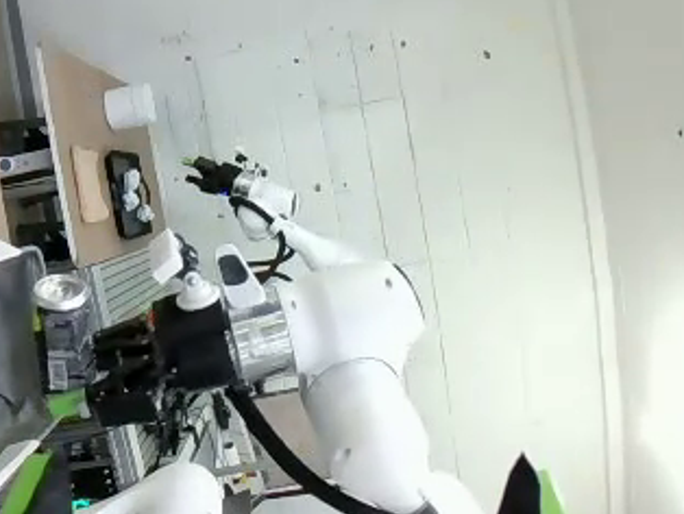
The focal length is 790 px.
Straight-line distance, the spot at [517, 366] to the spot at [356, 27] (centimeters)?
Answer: About 154.4 centimeters.
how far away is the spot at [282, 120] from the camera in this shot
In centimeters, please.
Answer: About 322.2 centimeters.
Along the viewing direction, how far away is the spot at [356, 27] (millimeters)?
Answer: About 3174 millimeters.
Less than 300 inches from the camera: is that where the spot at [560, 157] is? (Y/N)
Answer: Y.
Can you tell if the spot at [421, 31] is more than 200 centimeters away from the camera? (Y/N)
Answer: Y.
